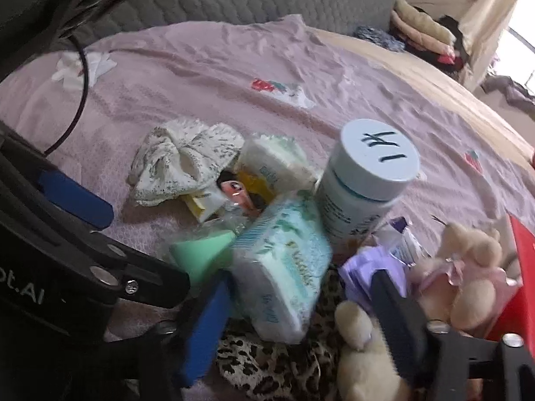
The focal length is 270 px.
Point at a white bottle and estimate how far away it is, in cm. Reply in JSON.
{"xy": [366, 180], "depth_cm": 13.3}
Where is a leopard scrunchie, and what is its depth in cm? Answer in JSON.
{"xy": [283, 367], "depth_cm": 11.4}
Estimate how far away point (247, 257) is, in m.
0.107
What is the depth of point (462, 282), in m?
0.119
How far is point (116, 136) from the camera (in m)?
0.196
